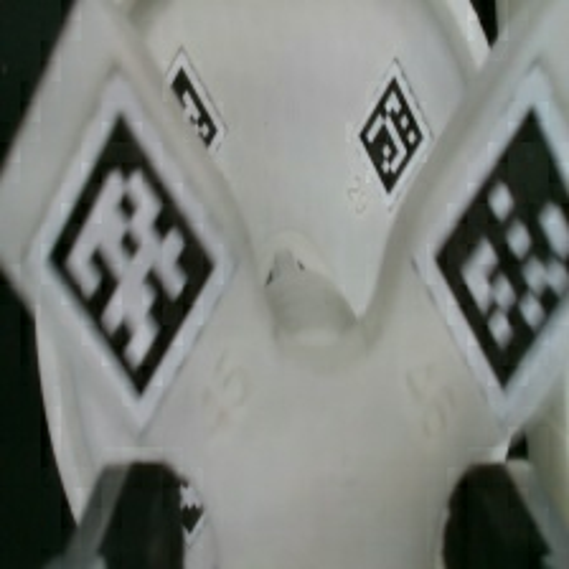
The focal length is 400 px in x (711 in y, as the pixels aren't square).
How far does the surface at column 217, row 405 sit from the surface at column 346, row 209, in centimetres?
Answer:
About 12.0 centimetres
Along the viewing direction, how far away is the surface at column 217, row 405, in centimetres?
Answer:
About 6.9 centimetres
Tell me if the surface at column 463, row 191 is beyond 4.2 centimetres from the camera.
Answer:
Yes
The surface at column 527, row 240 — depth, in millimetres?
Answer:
About 67 millimetres
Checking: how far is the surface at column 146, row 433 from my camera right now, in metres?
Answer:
About 0.069 metres
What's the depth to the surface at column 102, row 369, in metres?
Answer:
About 0.067 metres
